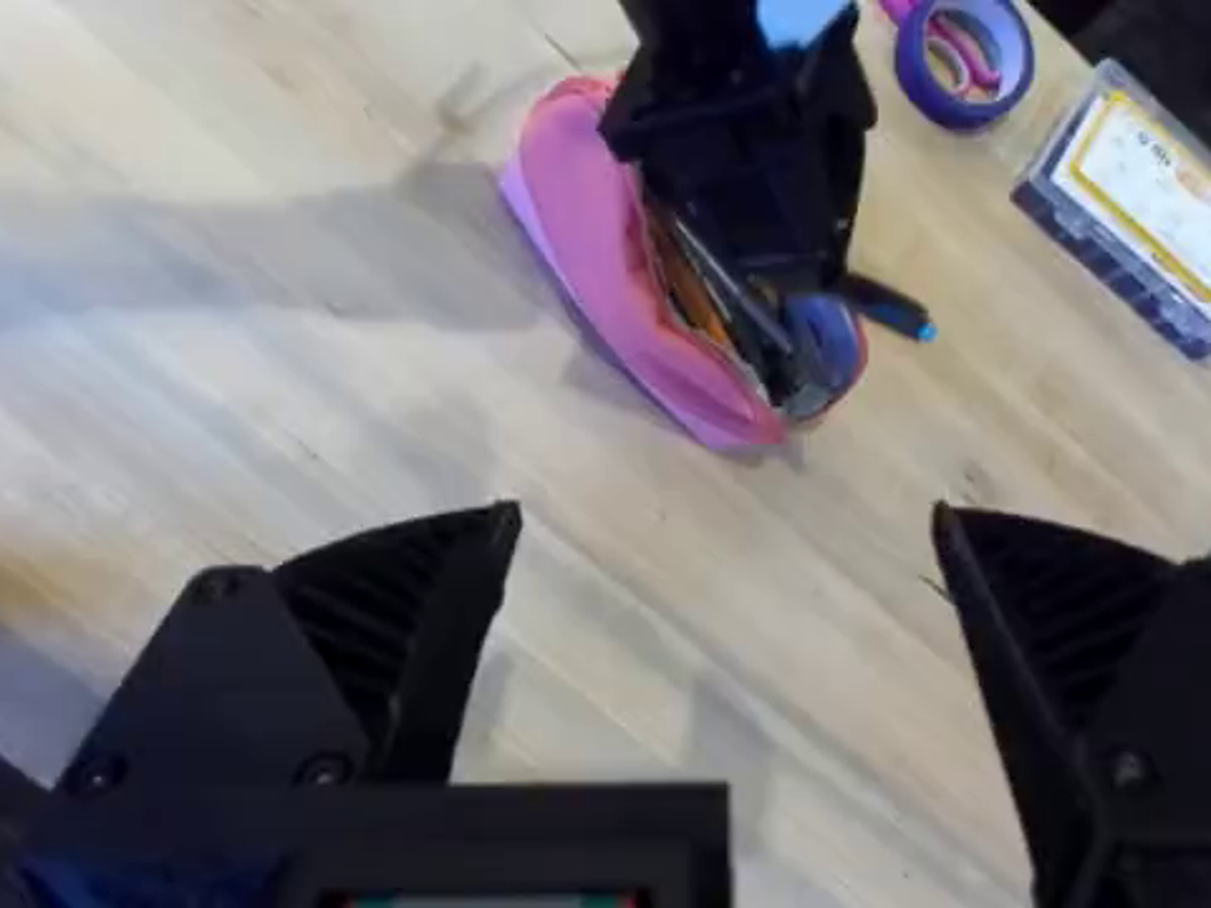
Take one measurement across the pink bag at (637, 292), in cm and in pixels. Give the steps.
Real span ≈ 21.0 cm
Endpoints: (537, 104), (720, 447)
Span in the image = √((720 - 537)² + (447 - 104)²) = 389 px
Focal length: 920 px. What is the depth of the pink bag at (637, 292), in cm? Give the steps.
Distance from the camera = focal length × real span / span in the image = 920 × 21.0 / 389 = 49.7 cm
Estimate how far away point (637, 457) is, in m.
0.52
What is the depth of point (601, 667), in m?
0.48
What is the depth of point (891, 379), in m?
0.58
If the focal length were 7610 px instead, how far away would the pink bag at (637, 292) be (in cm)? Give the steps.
Distance from the camera = focal length × real span / span in the image = 7610 × 21.0 / 389 = 410.8 cm
